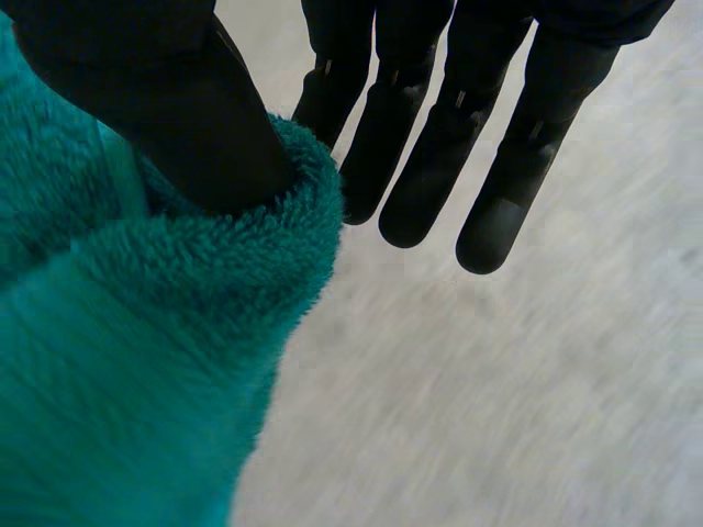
Measured from the camera, the spot at pixel <265, 94> is 651 mm away.
The spot at pixel <515, 258> has a depth from the camera of 603 mm.
In this image, the depth of the spot at pixel <346, 361> is roughly 562 mm.
The camera is separated from the spot at pixel <255, 466> by 526 mm.
